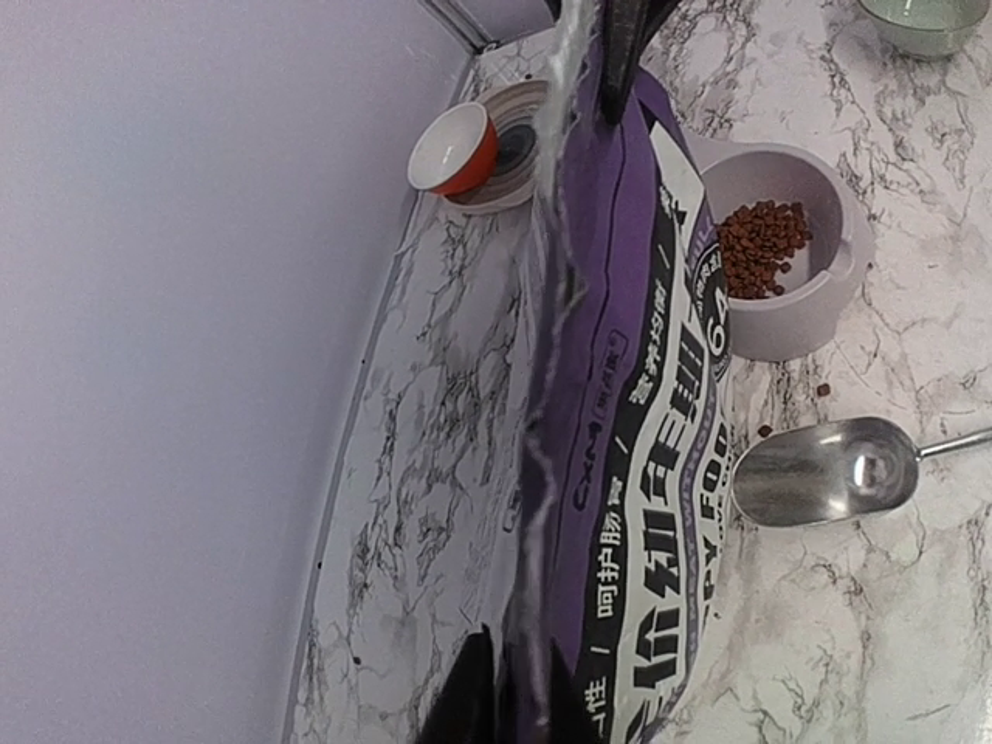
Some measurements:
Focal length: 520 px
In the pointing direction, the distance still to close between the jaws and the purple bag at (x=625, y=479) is 4 cm.
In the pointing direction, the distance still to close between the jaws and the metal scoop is 16 cm.
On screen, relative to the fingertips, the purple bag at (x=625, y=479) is higher.
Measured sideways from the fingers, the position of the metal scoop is 21 cm to the right.
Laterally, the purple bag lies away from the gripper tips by 3 cm to the right.
